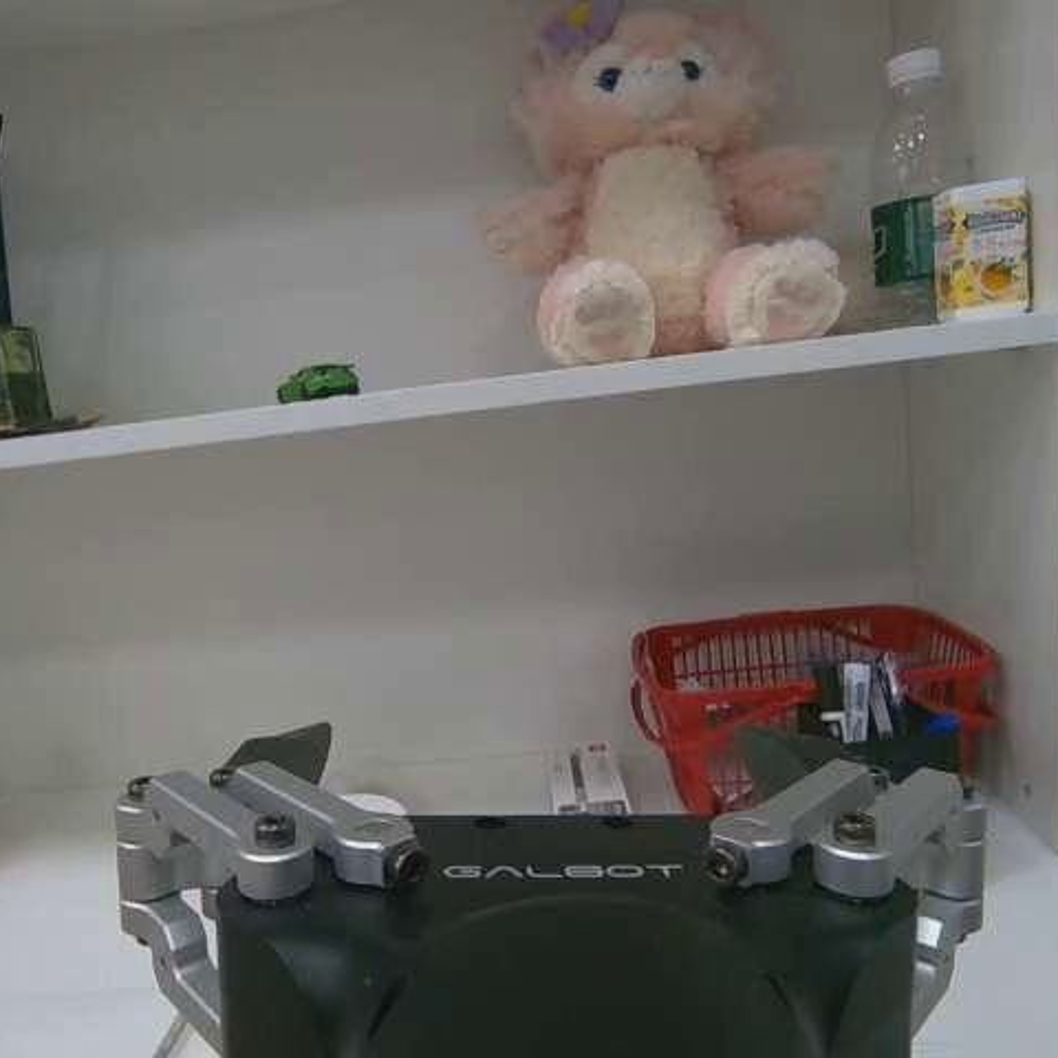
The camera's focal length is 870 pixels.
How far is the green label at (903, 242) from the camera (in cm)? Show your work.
Real size ≈ 5.2 cm
Edge pixels: (901, 200), (906, 280)
Size in the image = √((906 − 901)² + (280 − 200)²) = 80 px
Depth = focal length × real size / size in the image = 870 × 5.2 / 80 = 56.5 cm
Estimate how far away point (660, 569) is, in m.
0.775
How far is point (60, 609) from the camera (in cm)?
83.2
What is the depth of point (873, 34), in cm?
68.0
